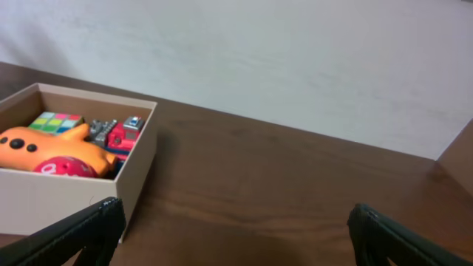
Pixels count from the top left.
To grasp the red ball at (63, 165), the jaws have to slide left.
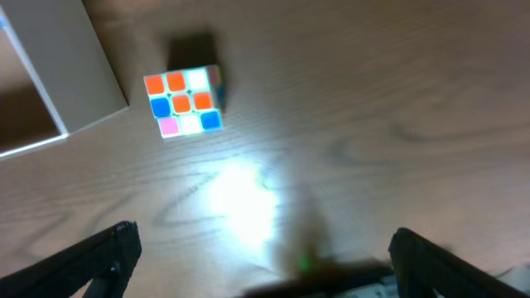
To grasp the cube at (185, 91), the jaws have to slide left.
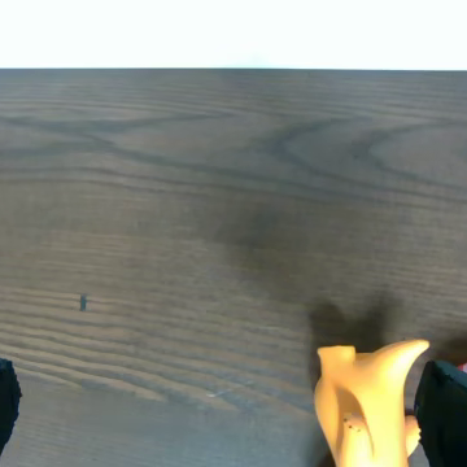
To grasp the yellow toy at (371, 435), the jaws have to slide right.
